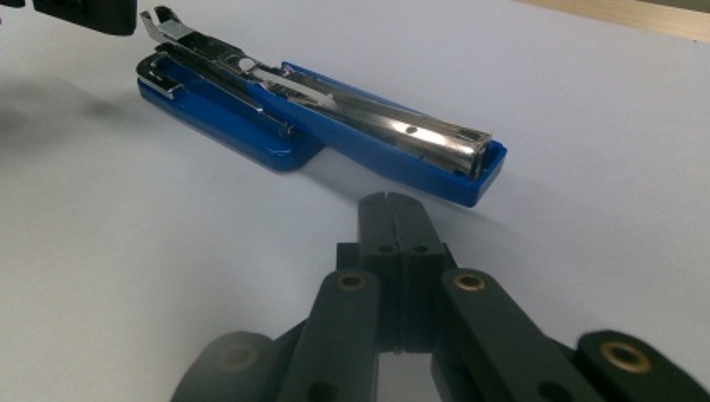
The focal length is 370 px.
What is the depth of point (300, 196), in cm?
16.2
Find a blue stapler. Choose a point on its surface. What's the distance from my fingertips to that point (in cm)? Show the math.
Where the fingertips would meet: at (383, 221), depth ≈ 11.2 cm
Blue stapler: at (280, 113), depth ≈ 16.3 cm
Forward = object depth - fingertip depth = 16.3 - 11.2 = 5.1 cm
Right of the fingertips ≈ -4.2 cm
Down from the fingertips ≈ -4.6 cm
Total distance = √(forward² + right² + down²) = √(5.1² + (-4.2)² + (-4.6)²) = 8.1 cm
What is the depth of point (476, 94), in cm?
20.2
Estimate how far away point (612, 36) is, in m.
0.232
